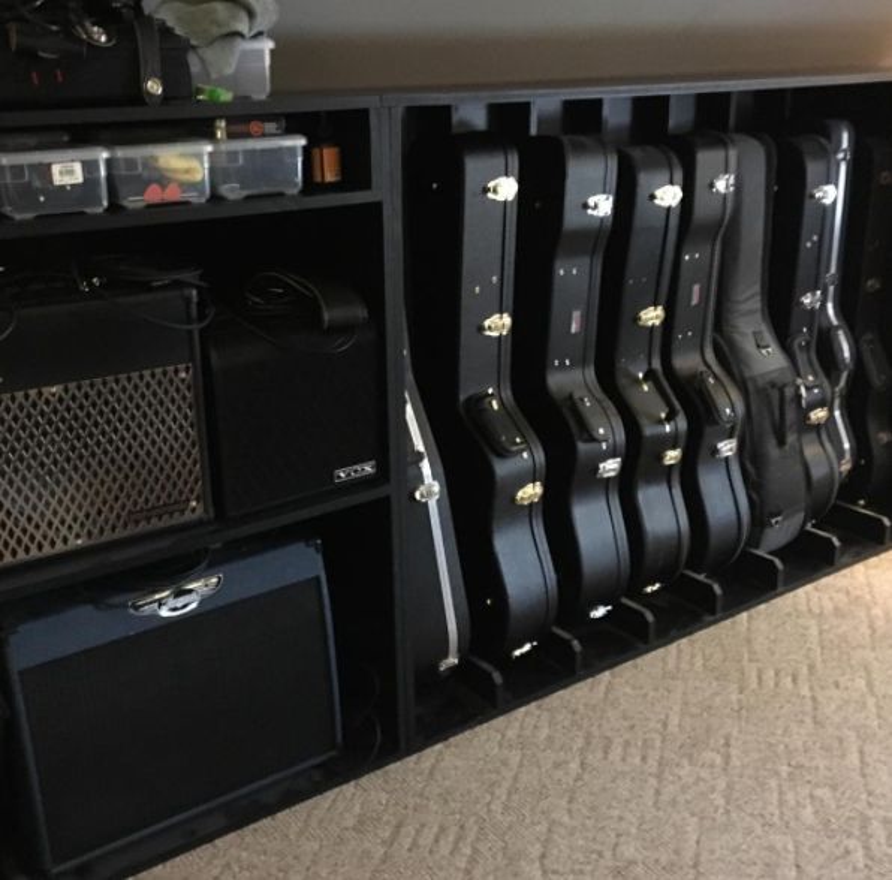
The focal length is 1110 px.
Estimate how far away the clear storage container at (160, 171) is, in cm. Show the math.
Edges: (110, 178), (210, 171)
Actual size ≈ 13.3 cm
Size in pixels = √((210 - 110)² + (178 - 171)²) = 100 px
Depth = focal length · actual size / size in pixels = 1110 · 13.3 / 100 = 147.6 cm
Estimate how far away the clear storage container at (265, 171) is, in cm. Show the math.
Edges: (210, 171), (303, 164)
Actual size ≈ 13.0 cm
Size in pixels = √((303 - 210)² + (171 - 164)²) = 93 px
Depth = focal length · actual size / size in pixels = 1110 · 13.0 / 93 = 155.2 cm
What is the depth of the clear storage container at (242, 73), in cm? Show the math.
Edges: (189, 68), (271, 68)
Actual size ≈ 11.6 cm
Size in pixels = 271 - 189 = 82 px
Depth = focal length · actual size / size in pixels = 1110 · 11.6 / 82 = 157.0 cm
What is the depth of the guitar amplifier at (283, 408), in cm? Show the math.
Edges: (280, 270), (280, 507)
Actual size ≈ 35.9 cm
Size in pixels = 507 - 270 = 237 px
Depth = focal length · actual size / size in pixels = 1110 · 35.9 / 237 = 168.1 cm
